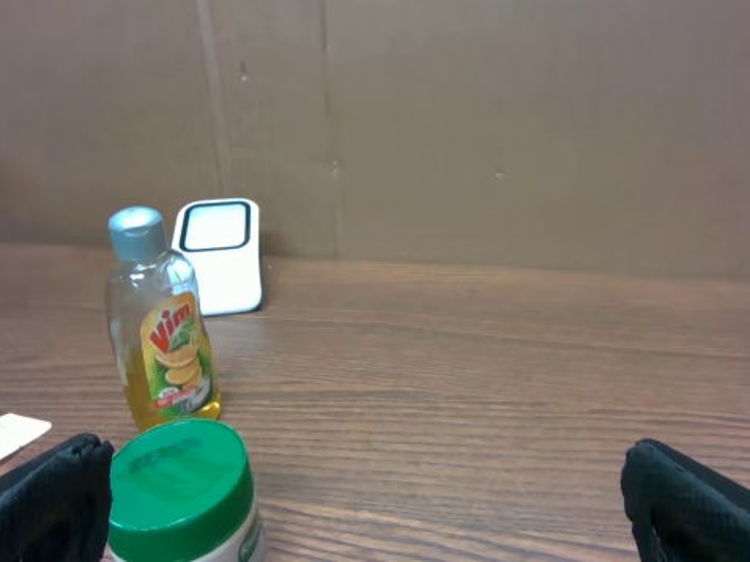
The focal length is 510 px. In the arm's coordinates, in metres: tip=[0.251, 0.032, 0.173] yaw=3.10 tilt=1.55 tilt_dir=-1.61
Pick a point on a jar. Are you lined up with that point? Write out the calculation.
Jar: pixel (183, 520)
Where the gripper would land if it went straight down: below the image
Offset right in the image ≈ -0.082 m
Offset up in the image ≈ 0.073 m
Image right, in the arm's axes = (cos(yaw), sin(yaw)) = (cos(3.10), sin(3.10)) = (-0.999, 0.042)
Image up, in the arm's axes = (-sin(yaw), cos(yaw)) = (-0.042, -0.999)
Move = offset right · image right + offset up · image up = -0.082 · (-0.999, 0.042) + 0.073 · (-0.042, -0.999) = (0.079, -0.076) m
New position = tip + move = (0.251, 0.032) + (0.079, -0.076) = (0.330, -0.044) m
Length of the move = √(0.079² + (-0.076)²) = 0.110 m
Lined up (within 0.02 m)? 0.110 ≥ 0.02, so no
